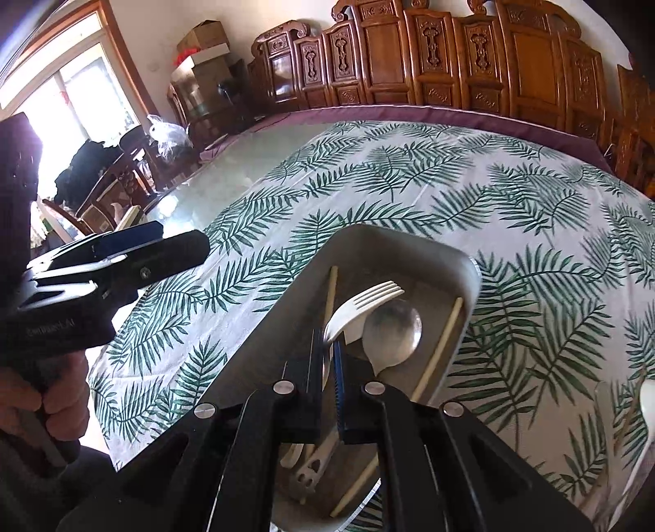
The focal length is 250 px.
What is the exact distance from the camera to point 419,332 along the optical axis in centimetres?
16.4

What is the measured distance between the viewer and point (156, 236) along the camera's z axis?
0.546 feet

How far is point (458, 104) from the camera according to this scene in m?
0.780

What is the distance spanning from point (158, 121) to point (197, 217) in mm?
1621

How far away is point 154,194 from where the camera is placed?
3.317 ft

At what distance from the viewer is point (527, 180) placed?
0.849ft

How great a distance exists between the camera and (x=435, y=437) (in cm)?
6.2

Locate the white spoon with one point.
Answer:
(647, 409)

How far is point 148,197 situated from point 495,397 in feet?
4.219

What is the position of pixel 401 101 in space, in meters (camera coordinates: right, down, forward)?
(0.352, -0.819, 0.935)

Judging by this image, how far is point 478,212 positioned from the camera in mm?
247

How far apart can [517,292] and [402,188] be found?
0.198 m

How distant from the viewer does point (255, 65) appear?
124.0cm

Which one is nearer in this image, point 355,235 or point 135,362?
point 355,235

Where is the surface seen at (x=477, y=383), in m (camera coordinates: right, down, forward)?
(0.109, 0.077, 0.146)

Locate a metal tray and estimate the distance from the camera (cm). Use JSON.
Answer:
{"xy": [369, 237], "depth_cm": 20.4}

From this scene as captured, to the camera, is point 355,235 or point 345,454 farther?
point 355,235

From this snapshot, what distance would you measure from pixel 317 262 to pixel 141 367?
25.9cm

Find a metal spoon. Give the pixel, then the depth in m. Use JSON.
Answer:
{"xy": [393, 327], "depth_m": 0.170}

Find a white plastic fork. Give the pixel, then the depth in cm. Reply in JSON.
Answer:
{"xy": [360, 303], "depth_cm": 12.0}

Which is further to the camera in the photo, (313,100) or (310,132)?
(313,100)
